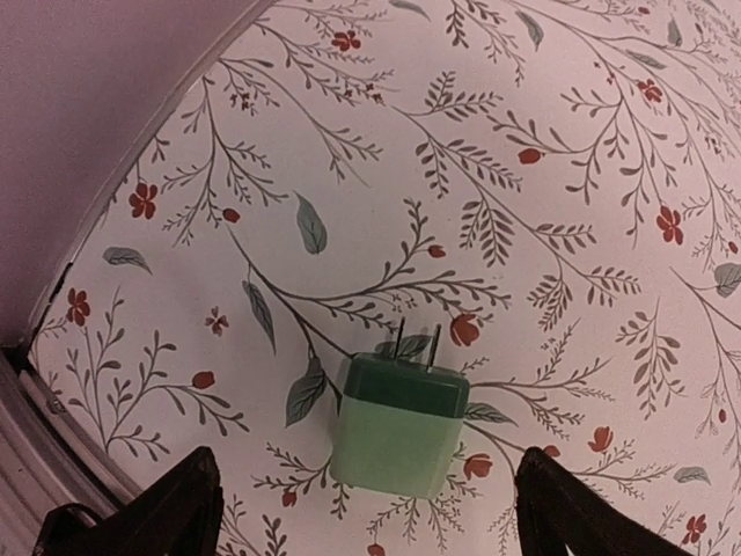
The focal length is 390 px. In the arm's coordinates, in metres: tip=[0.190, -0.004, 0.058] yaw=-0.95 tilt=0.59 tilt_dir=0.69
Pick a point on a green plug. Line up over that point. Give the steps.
Green plug: pixel (402, 411)
Where the gripper would land: (372, 446)
Error right in the picture ≈ 0.010 m
Error up in the picture ≈ 0.012 m
Picture right, in the arm's axes = (cos(yaw), sin(yaw)) = (cos(-0.95), sin(-0.95)) = (0.582, -0.813)
Picture up, in the arm's axes = (-sin(yaw), cos(yaw)) = (0.813, 0.582)
Move = error right · picture right + error up · picture up = 0.010 · (0.582, -0.813) + 0.012 · (0.813, 0.582) = (0.016, -0.001) m
New position = tip + move = (0.190, -0.004) + (0.016, -0.001) = (0.206, -0.005) m
Distance to move = √(0.016² + (-0.001)²) = 0.016 m
Lined up before the move (within 0.02 m)? 0.016 < 0.02, so yes
